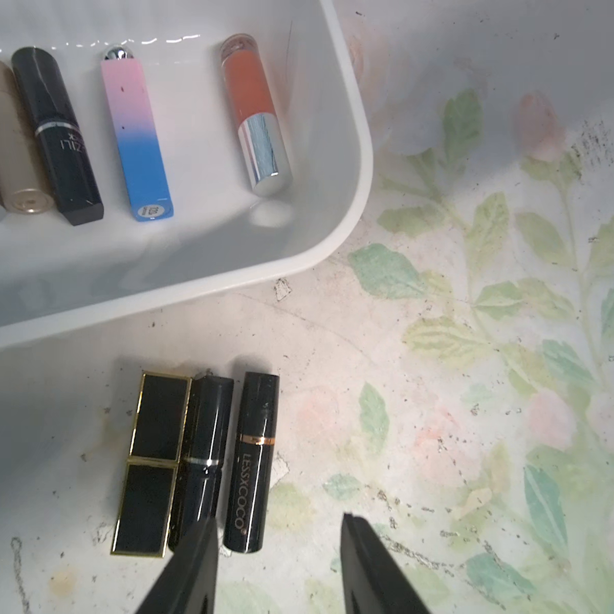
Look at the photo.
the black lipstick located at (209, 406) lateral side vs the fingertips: left
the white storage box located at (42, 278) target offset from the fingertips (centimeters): 11.7 left, 3.2 up, 10.0 forward
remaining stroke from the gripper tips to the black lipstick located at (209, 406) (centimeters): 6.8
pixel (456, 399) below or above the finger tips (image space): above
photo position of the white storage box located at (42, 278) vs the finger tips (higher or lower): higher
